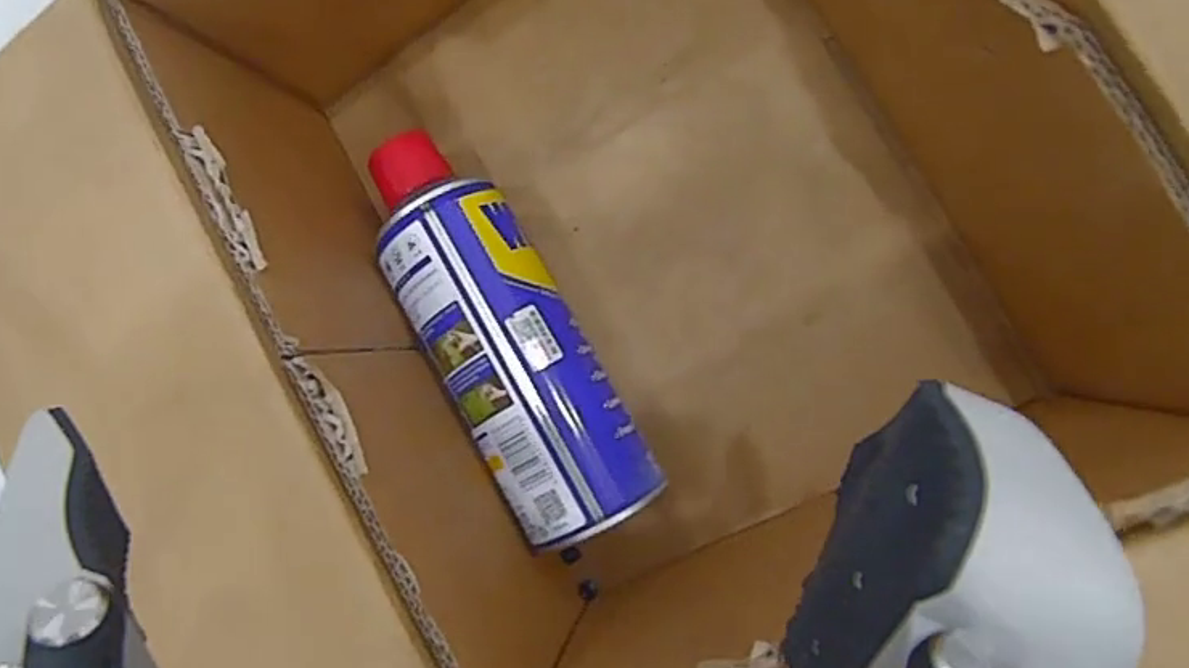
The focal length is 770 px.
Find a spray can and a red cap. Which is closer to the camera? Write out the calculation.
Spray can: at (551, 431), depth ~ 31.0 cm
Red cap: at (402, 166), depth ~ 34.3 cm
Depths: 31.0 < 34.3
Answer: spray can
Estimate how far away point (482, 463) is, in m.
0.34
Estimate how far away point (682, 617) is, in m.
0.28
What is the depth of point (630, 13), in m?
0.35
